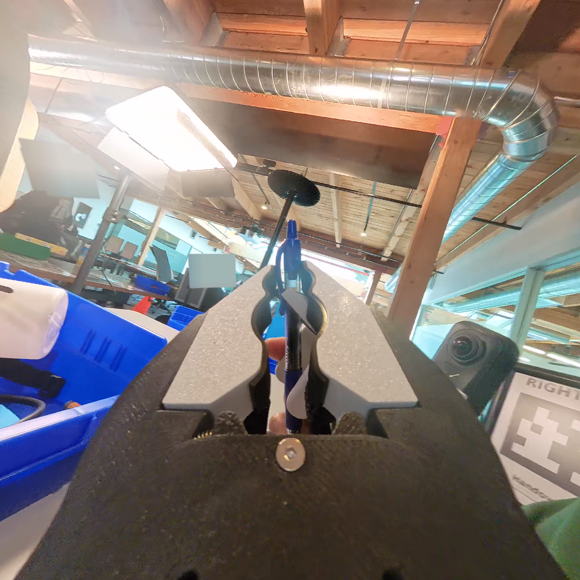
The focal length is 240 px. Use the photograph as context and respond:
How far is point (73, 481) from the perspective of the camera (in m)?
0.050

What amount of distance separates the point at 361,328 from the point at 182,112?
595mm

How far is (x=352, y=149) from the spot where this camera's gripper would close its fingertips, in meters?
2.510

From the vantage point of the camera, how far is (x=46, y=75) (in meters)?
3.408

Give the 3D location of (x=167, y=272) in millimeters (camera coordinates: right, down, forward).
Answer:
(-1502, -209, 2977)

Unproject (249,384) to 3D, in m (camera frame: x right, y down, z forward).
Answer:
(-0.011, 0.027, 0.069)

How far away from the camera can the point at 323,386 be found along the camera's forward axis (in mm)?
71

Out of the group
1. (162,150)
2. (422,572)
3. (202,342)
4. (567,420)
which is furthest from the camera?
(162,150)

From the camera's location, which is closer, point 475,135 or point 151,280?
point 475,135

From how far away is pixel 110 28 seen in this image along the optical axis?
265.7 cm

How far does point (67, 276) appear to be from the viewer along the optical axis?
1.555m

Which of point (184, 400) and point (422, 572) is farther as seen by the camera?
point (184, 400)

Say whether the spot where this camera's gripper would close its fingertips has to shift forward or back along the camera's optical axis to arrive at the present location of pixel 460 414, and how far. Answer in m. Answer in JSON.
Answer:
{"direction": "back", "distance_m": 0.092}

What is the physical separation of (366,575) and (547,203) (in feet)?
13.052

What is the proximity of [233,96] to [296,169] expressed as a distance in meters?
1.787

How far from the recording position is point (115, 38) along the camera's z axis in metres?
2.714

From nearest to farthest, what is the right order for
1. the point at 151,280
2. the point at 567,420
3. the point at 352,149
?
the point at 567,420
the point at 352,149
the point at 151,280

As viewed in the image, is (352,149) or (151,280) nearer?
(352,149)

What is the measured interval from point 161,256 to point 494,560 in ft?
10.995

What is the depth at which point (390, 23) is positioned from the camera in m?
1.901

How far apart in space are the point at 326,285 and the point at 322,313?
1.9cm

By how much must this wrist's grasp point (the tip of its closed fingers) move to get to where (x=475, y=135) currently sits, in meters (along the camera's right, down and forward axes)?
(1.340, -1.100, 1.604)

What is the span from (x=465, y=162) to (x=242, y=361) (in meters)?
2.295

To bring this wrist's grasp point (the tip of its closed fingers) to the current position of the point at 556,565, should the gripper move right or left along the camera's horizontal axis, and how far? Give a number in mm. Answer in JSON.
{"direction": "right", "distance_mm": 44}

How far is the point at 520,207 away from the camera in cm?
304.1

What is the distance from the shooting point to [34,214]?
2.451 metres

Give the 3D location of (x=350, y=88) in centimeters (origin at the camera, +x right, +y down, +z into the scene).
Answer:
(41.6, -138.4, 167.3)
